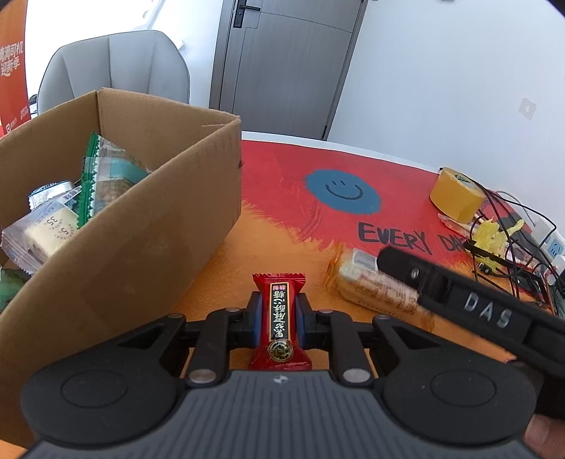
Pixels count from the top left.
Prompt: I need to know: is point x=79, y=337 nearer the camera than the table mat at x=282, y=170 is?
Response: Yes.

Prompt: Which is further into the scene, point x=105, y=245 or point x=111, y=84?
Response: Point x=111, y=84.

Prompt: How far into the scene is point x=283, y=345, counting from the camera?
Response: About 11.2 centimetres.

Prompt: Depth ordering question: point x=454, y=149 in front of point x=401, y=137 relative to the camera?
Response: Yes.

